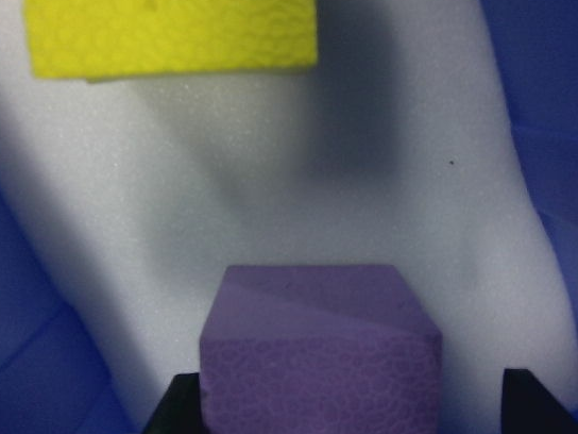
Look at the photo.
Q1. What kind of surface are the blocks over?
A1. a white, foam-like surface with blue material around it

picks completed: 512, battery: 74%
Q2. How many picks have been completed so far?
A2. 512 picks

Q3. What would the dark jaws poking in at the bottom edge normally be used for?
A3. gripping and picking up objects

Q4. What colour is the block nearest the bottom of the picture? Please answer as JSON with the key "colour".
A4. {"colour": "purple"}

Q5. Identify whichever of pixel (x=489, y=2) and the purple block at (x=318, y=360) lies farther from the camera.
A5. pixel (x=489, y=2)

